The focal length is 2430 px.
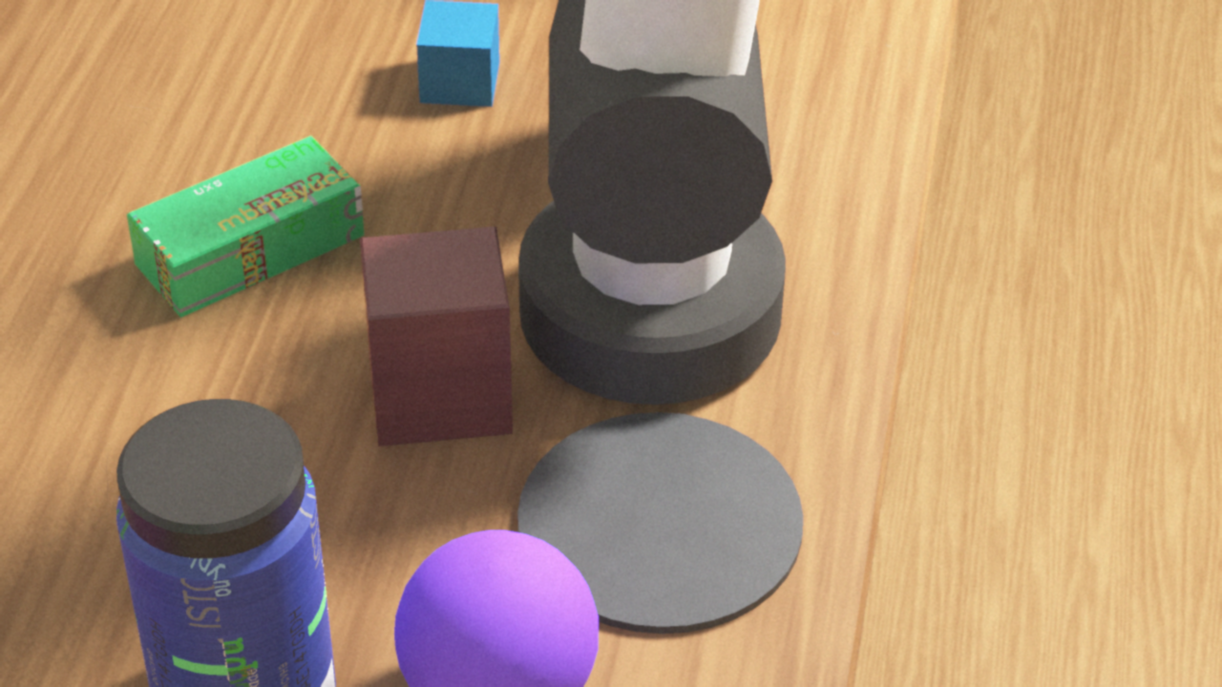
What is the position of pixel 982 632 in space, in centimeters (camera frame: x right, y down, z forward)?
(26.0, 20.2, 169.7)

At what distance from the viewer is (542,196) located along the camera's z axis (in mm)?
999

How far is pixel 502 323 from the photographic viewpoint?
2.824 ft

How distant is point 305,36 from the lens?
107.5 cm

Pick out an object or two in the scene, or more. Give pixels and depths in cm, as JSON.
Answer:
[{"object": "ball", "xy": [496, 616], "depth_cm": 76.0}, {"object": "jar", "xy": [223, 550], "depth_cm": 71.8}]

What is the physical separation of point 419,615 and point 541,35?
1.249ft

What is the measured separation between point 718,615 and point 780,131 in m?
0.270

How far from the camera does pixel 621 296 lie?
90.3 centimetres

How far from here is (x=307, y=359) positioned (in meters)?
0.929

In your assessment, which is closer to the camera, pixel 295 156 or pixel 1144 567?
pixel 295 156

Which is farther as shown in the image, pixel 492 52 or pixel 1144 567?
pixel 1144 567

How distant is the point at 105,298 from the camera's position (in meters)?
0.953

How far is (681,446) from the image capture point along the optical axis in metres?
0.893

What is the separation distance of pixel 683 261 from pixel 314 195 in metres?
0.168

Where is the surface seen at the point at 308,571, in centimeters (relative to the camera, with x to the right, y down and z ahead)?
(-9.3, 7.0, 74.9)

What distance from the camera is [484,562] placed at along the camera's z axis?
0.770 metres

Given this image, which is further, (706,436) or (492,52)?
(492,52)

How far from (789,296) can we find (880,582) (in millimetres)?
803
